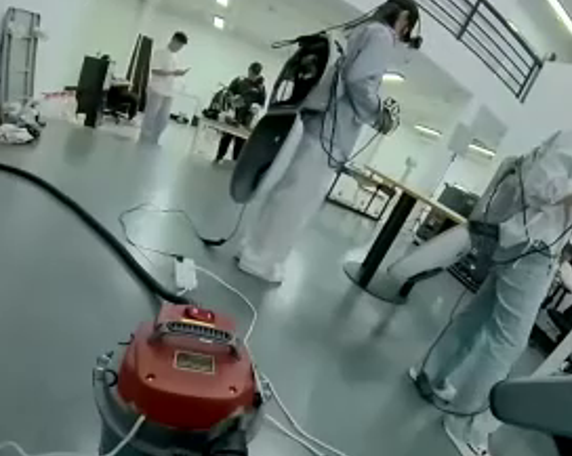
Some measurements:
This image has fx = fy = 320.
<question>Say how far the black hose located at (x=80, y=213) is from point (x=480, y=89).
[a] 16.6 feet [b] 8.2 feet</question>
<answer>[a]</answer>
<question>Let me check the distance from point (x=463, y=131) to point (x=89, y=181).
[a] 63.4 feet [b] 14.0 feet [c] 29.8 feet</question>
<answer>[b]</answer>
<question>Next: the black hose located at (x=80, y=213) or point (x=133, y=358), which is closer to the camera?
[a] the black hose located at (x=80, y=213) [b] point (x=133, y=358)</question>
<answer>[b]</answer>
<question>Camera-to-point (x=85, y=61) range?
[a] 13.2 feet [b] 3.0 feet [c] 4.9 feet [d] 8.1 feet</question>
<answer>[a]</answer>
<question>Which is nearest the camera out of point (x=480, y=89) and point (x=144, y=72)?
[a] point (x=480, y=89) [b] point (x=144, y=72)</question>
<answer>[a]</answer>
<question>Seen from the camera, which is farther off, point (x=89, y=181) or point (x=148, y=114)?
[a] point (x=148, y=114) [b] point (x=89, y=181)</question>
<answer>[a]</answer>
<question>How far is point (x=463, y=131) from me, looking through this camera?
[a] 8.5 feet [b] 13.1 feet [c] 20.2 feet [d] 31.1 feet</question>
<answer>[b]</answer>
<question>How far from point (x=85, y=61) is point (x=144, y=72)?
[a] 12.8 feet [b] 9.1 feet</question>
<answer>[b]</answer>
